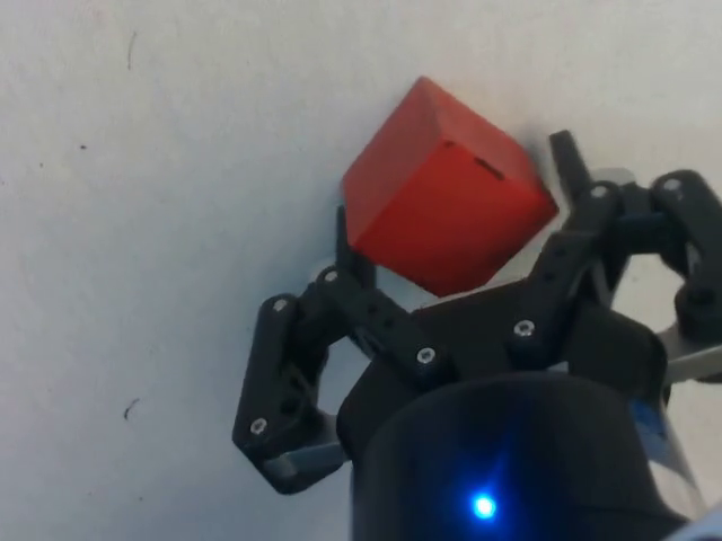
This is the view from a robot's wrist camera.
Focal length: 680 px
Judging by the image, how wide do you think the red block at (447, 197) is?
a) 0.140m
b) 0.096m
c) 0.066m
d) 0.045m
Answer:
c) 0.066m
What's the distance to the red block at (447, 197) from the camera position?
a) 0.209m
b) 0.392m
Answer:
a) 0.209m
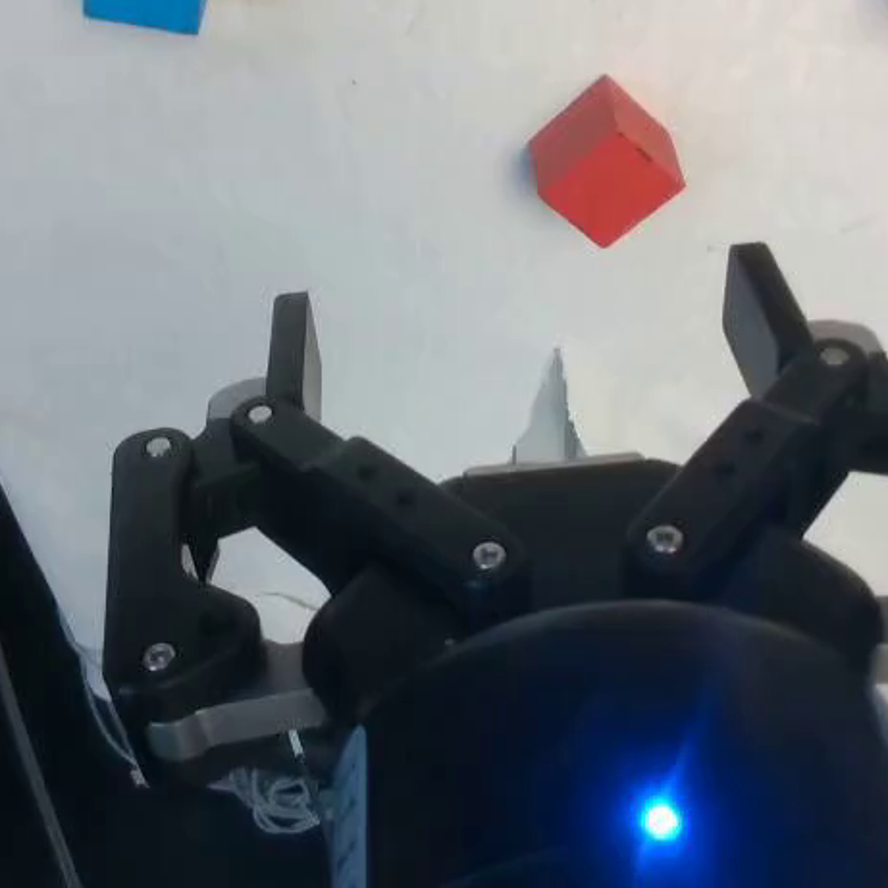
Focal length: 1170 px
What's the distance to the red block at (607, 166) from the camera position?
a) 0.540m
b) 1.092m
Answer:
a) 0.540m
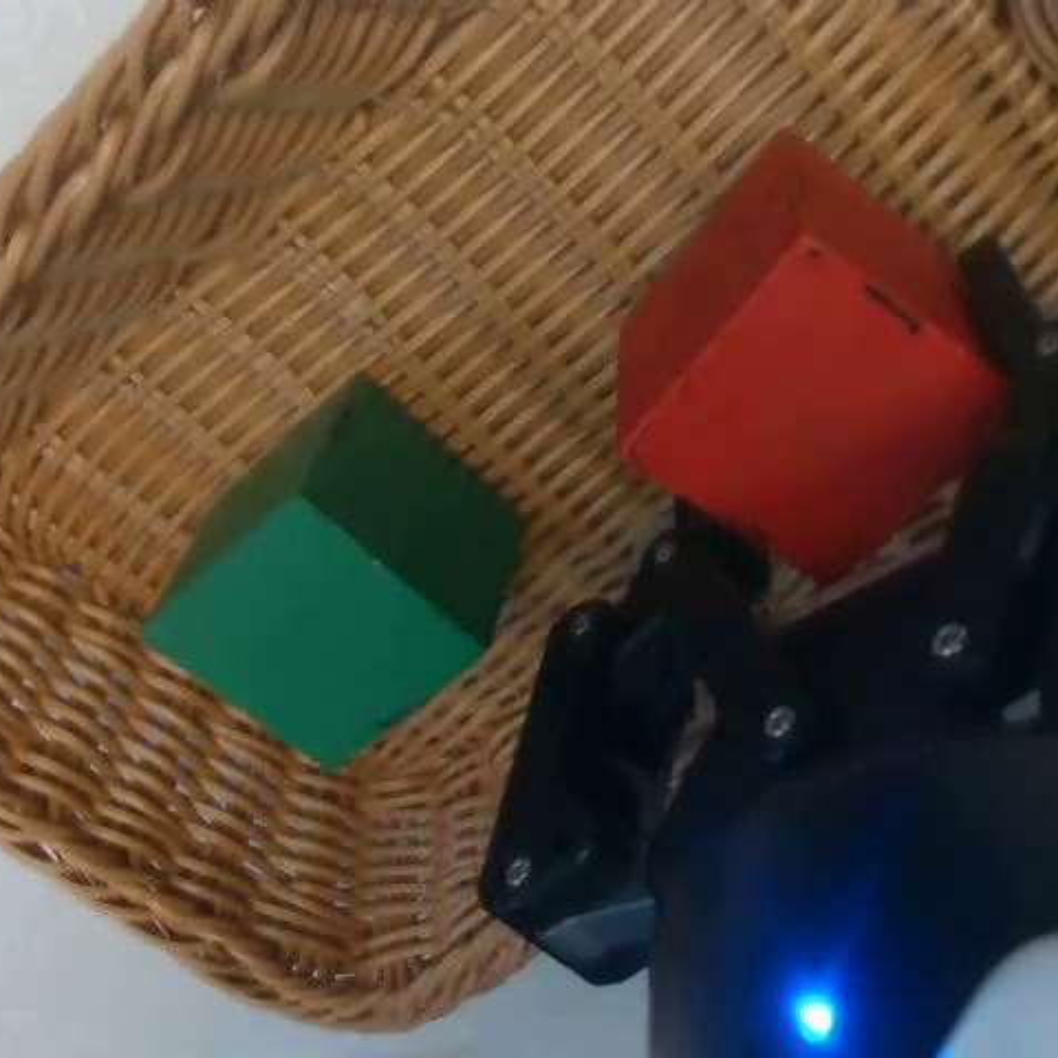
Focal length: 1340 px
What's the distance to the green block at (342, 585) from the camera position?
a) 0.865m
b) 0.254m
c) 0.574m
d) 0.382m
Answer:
b) 0.254m
